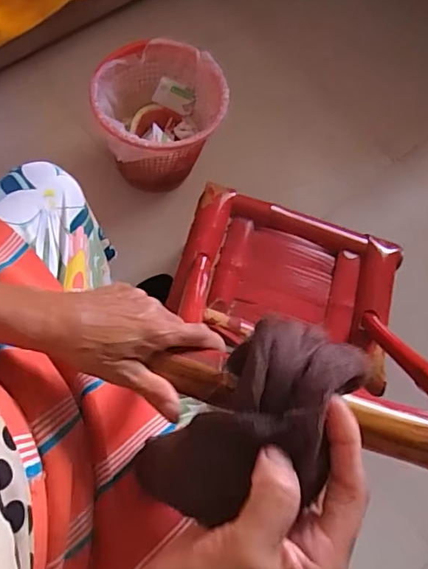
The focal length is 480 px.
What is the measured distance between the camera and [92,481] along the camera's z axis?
43.7cm

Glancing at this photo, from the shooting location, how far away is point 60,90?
1.508 m

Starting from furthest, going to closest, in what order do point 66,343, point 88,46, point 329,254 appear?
point 88,46 > point 329,254 > point 66,343

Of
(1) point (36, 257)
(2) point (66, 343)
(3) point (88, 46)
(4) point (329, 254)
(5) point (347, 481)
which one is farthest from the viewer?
(3) point (88, 46)

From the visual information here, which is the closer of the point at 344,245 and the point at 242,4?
the point at 344,245

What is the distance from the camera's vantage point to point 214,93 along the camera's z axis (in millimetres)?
982

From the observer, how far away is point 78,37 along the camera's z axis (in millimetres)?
1354

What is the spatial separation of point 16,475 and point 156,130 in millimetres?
750

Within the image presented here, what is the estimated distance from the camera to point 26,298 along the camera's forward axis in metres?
0.364

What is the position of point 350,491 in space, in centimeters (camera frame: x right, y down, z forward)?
(6.4, 9.7, 26.3)

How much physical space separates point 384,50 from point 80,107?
1158mm

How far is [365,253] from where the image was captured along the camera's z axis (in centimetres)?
87.4

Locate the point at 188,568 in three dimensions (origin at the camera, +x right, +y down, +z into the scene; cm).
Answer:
(-1.5, 12.9, 24.8)

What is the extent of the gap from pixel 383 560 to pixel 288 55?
4.800 feet

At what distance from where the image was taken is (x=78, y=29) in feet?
4.389

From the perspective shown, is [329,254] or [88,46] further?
[88,46]

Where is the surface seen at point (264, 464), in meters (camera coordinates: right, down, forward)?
(0.022, 0.085, 0.257)

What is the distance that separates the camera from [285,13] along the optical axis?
1.555 metres

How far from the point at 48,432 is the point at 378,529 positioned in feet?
2.715

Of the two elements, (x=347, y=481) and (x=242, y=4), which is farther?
(x=242, y=4)

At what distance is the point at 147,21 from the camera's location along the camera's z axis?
1.385 m

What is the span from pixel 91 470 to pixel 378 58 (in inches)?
71.67

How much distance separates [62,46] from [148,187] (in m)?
0.653
